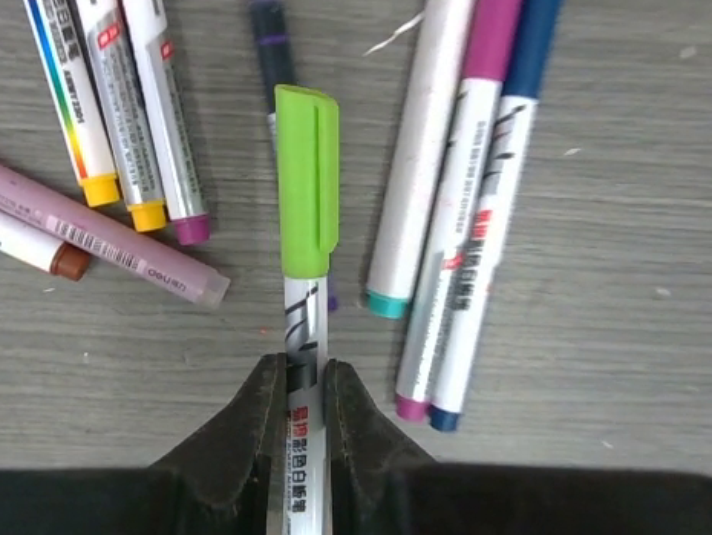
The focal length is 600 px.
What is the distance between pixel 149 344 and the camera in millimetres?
177

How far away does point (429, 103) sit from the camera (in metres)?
0.165

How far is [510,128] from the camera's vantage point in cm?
17.1

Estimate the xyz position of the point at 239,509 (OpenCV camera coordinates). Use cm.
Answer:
(-1.3, 2.7, 6.5)

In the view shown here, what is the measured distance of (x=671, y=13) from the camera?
181mm

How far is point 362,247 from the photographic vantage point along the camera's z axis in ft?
0.592

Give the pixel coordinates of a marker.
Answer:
(303, 471)

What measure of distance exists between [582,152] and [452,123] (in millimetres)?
43

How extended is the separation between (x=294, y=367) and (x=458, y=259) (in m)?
0.063

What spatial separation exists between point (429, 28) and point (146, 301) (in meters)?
0.110

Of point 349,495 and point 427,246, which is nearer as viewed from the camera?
point 349,495

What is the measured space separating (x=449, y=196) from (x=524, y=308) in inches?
1.80

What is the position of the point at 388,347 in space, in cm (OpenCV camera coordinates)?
(1.0, 2.5, 18.6)

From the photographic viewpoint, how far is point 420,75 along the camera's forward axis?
16.6 cm

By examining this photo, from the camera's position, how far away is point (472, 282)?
176 mm

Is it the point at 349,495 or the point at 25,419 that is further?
the point at 25,419

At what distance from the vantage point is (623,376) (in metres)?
0.198

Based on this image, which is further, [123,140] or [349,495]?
[123,140]
